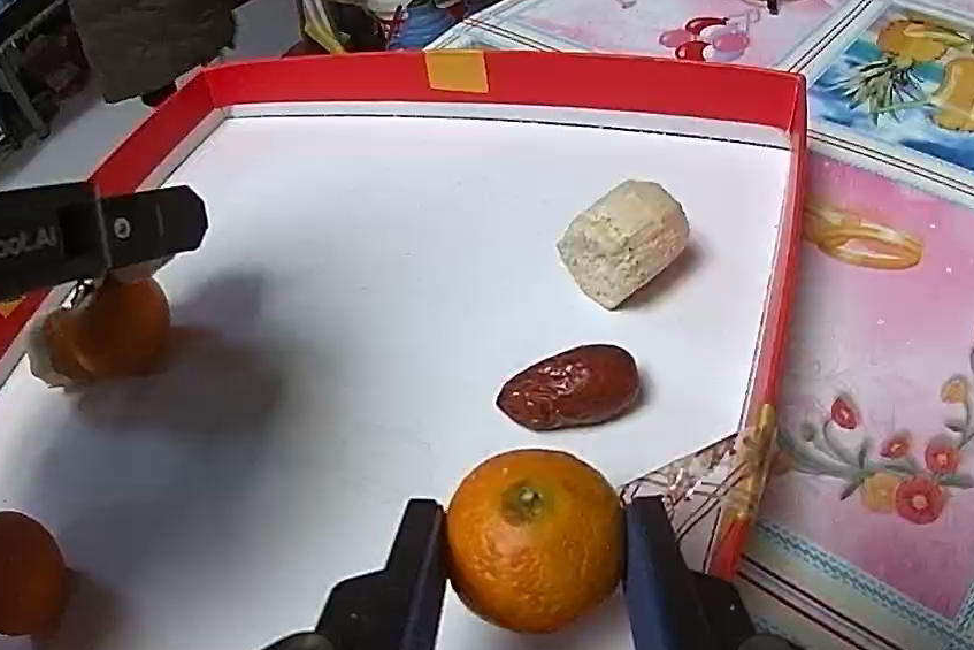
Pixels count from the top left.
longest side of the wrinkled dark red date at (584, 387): 1.2 inches
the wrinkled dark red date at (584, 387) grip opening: 0.7 inches
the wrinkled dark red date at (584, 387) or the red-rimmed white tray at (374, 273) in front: the wrinkled dark red date
